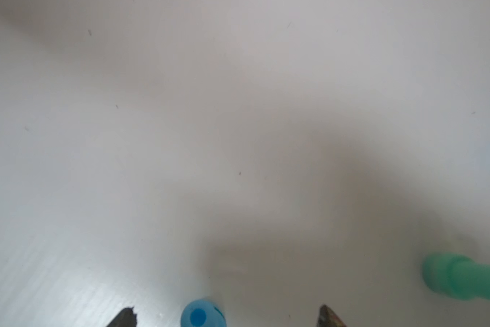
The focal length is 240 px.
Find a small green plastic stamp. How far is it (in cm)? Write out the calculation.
Location: (457, 277)
Opposite edges: (464, 299), (476, 262)
Span in pixels = √((476 - 464)² + (299 - 262)²) = 39 px
Physical span ≈ 2.2 cm
Distance from the camera = focal length × physical span / span in pixels = 240 × 2.2 / 39 = 13.5 cm
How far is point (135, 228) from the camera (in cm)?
15.1
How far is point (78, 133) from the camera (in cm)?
15.7
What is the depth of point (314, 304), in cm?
15.4
